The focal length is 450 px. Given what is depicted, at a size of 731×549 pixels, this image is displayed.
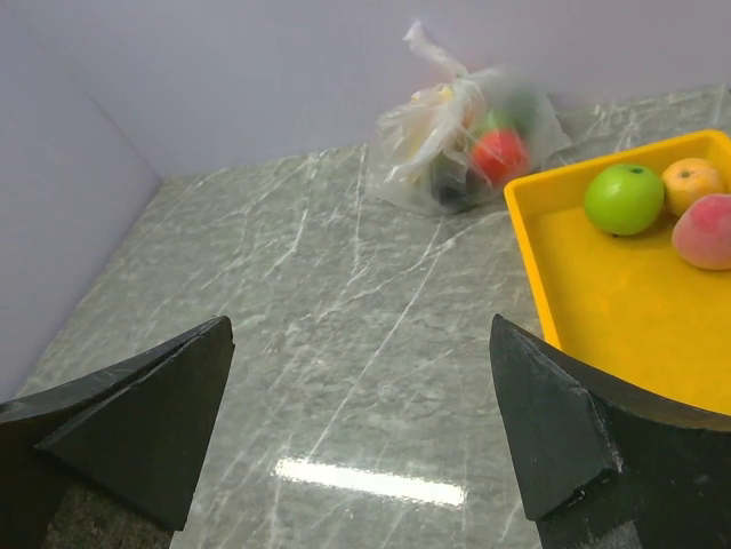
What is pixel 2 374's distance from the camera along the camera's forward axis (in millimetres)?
771

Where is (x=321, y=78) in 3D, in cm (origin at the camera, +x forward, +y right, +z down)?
(78.3, -9.3, -33.9)

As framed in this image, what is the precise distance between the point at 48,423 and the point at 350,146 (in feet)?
2.784

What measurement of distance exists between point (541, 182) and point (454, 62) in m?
0.240

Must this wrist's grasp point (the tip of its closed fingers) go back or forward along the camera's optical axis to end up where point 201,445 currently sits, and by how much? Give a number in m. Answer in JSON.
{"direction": "back", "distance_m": 0.024}

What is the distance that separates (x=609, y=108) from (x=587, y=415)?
74.0 cm

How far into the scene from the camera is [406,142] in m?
0.623

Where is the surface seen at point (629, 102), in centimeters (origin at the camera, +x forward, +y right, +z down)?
(67.7, 38.9, -25.9)

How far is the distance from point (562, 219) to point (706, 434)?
572 millimetres

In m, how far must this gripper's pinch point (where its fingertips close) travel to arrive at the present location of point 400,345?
0.412

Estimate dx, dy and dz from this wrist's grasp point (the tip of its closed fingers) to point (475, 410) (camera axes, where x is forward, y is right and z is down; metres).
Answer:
(0.323, 0.112, 0.126)

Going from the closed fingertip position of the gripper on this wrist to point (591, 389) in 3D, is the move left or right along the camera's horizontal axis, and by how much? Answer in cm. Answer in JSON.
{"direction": "right", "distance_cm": 4.7}

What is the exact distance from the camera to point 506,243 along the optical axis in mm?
593

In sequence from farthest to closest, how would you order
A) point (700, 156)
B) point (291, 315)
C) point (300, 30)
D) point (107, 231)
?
point (107, 231) > point (300, 30) > point (291, 315) > point (700, 156)

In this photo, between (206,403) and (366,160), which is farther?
(366,160)

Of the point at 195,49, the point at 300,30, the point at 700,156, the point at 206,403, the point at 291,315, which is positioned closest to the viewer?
the point at 206,403

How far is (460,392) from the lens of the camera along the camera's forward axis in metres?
0.489

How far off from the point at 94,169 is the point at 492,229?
84.3cm

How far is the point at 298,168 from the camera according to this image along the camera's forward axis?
0.891 meters

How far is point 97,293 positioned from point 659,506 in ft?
3.285

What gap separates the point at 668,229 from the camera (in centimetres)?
51.7

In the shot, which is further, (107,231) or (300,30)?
(107,231)

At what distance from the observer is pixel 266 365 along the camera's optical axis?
2.000ft

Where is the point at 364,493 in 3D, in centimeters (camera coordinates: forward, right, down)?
(45.9, -1.0, 22.7)

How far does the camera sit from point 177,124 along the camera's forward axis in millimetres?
946

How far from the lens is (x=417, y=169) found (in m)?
0.597

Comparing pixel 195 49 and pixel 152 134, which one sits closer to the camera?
pixel 195 49
